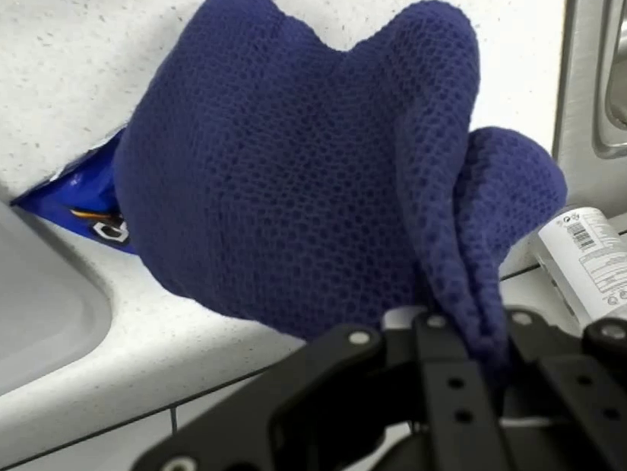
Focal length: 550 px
**Question:** what is distance of the dark blue towel seen at (311, 176) to the camera
I need it in cm. Round it. Leave out the unit. Don't guess: give missing if it isn't shown.
**Answer:** 17

